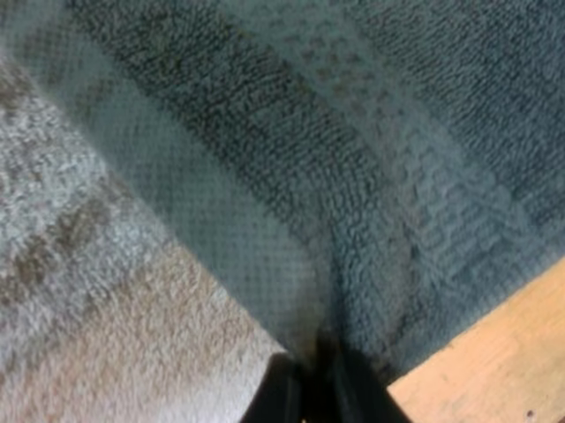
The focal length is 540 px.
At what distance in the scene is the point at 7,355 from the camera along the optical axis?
0.597 ft

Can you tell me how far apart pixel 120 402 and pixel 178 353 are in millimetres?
27

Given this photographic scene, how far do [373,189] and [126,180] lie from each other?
0.198 ft

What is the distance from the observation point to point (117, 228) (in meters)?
0.133

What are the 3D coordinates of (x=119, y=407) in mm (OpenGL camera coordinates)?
(-62, -67, -195)

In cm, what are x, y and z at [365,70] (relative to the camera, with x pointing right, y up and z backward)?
(1.9, 3.8, -13.7)

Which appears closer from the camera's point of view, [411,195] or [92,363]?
[411,195]

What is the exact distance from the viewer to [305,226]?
0.129 metres

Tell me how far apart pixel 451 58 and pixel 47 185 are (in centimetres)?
10.5

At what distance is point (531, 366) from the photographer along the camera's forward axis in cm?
22.3

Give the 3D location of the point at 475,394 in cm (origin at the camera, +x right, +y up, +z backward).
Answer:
(7.4, -7.1, -22.1)

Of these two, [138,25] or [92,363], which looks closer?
[138,25]

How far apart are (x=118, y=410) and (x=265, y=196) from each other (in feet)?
0.368

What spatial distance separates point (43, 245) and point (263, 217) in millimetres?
88

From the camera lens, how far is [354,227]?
0.128m

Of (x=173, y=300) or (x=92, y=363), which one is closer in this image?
(x=173, y=300)

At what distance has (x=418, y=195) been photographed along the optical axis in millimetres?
132

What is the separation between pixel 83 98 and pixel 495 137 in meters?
0.103

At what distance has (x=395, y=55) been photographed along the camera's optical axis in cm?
13.9

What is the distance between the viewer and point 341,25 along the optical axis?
0.453 feet

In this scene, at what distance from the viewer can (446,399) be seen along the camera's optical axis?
218 mm
